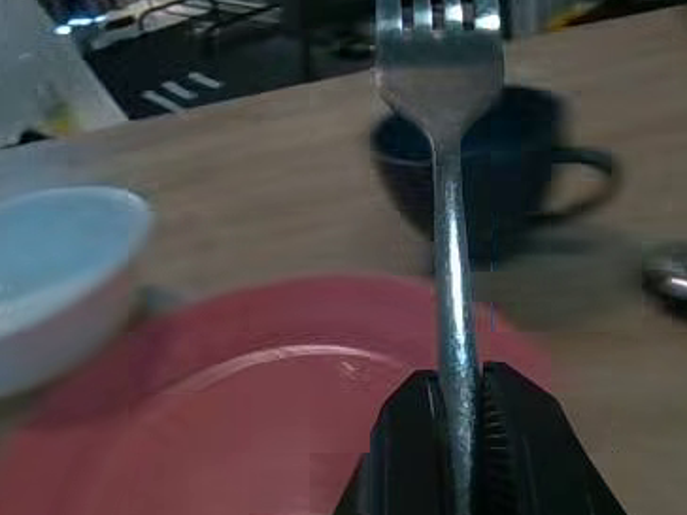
Prompt: Which is further off, the point at (529, 353) or the upright silver fork at (442, 57)? Tell me briefly.
Response: Farther: the point at (529, 353)

Prompt: Straight-line distance, the point at (672, 232) to the upright silver fork at (442, 57) in cm? Tell me briefly.
Response: Roughly 23.0 centimeters in a straight line.

Prompt: Find which of the point at (672, 232) and the point at (14, 480) lies farther from the camera. Answer in a sentence.
Response: The more distant is the point at (672, 232).

Prompt: Please tell me the depth of the point at (291, 170) as seen from the camera. In cm, please. Tell me briefly.
Response: Close to 50.8 centimeters.

Prompt: In terms of depth, which comes first from the camera: the point at (595, 244) or the point at (191, 187)? Tell me briefly.
Response: The point at (595, 244), it seems.

